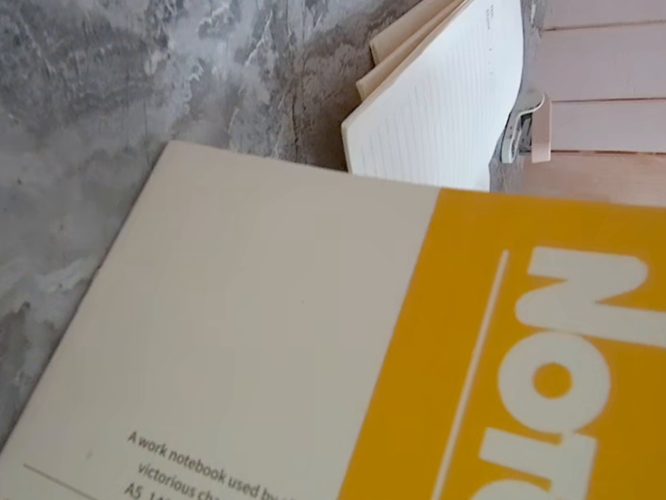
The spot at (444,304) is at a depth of 11.9 centimeters.
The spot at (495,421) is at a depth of 10.5 centimeters.
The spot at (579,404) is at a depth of 10.4 centimeters.
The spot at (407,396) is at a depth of 11.1 centimeters.
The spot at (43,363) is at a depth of 13.0 centimeters.
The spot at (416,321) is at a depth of 11.9 centimeters.
